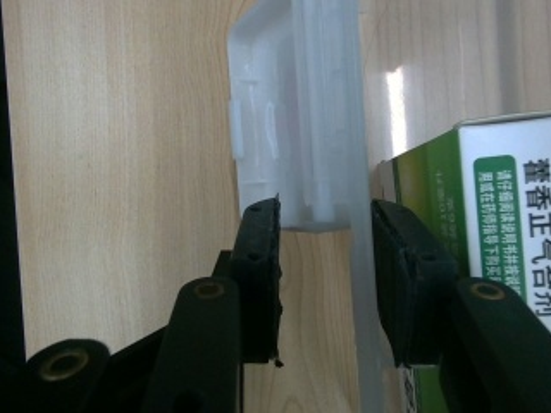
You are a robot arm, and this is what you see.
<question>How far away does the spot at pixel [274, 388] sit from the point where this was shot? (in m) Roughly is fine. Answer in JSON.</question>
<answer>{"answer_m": 0.18}</answer>
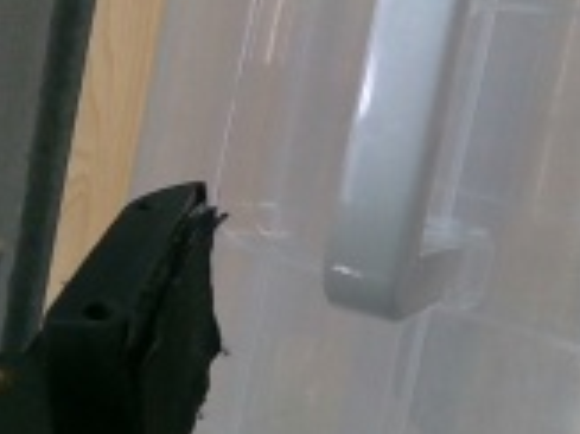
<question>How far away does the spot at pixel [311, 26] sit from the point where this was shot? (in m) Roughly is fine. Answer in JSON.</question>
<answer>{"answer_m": 0.39}</answer>
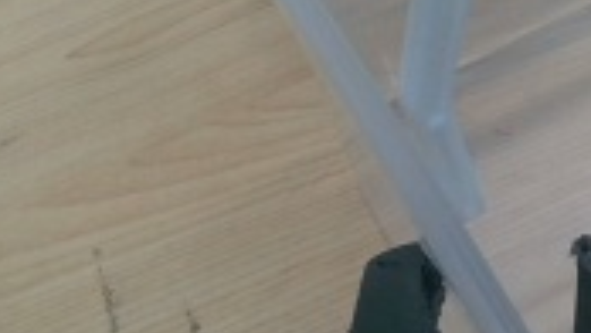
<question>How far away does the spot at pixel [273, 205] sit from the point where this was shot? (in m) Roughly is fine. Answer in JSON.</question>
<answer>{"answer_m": 0.22}</answer>
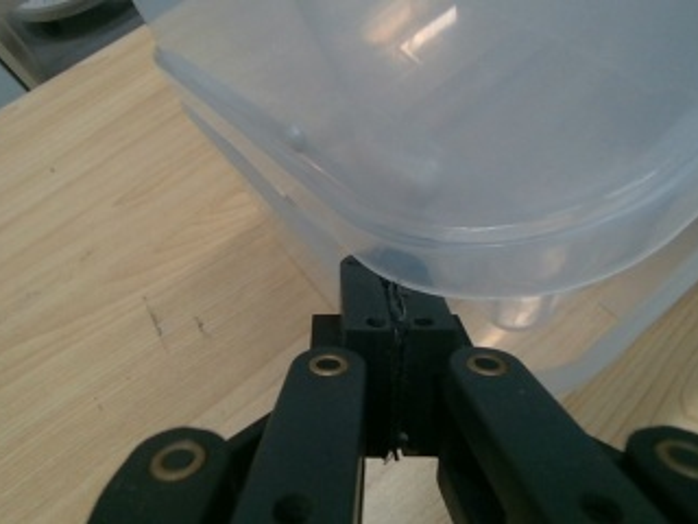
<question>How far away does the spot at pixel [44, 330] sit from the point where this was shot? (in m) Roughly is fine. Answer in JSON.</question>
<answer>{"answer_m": 0.26}</answer>
